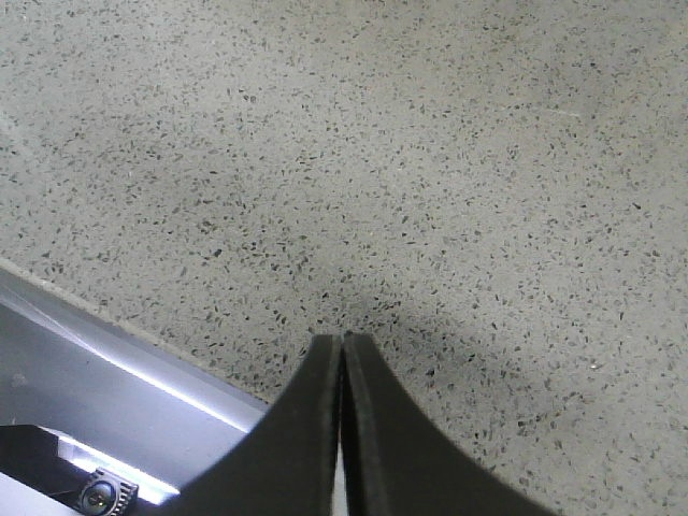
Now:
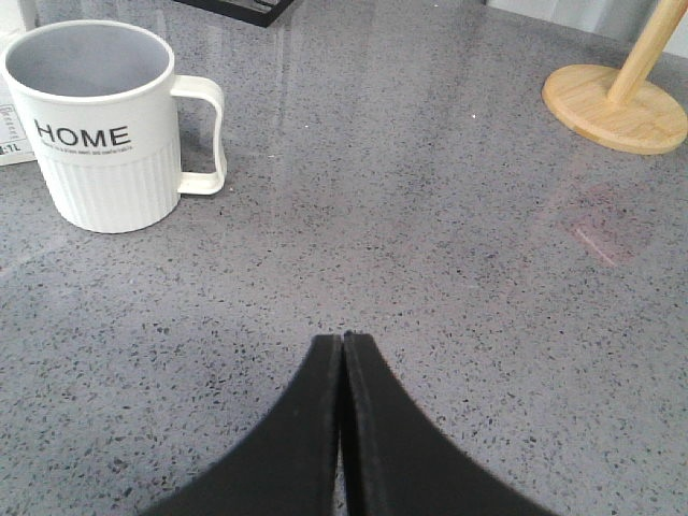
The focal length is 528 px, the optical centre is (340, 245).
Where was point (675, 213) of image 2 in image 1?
out of view
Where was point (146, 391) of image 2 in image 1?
[233, 159]
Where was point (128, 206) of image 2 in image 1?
out of view
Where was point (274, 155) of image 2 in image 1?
out of view
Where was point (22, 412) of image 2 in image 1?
[107, 165]
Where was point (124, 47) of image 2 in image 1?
out of view
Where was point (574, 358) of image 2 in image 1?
out of view
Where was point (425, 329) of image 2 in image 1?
[543, 126]
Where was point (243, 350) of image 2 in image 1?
[335, 129]
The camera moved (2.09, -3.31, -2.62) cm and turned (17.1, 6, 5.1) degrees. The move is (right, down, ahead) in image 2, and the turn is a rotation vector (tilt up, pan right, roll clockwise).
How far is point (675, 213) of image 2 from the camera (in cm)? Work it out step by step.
Same point in image 1: out of view, so can't triangulate
Depth by eye ~ 41.3 cm
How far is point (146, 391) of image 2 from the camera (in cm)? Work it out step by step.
Same point in image 1: (233, 159)
Lens distortion: small
Without the rotation = (233, 159) rotated by (-17.1, -6, -5.1) degrees = (173, 330)
Disparity in y = 330 - 391 = -61 px
Pixels from centre = 330 - 245 = 85 px
Depth = (focal length * move down - pixels from centre * move ahead) / disparity = (528 * (-3.31) - 85 * (-2.62)) / (-61) = (-1747.68 - (-222.7)) / (-61) = -1524.98 / (-61) = 25.0 cm
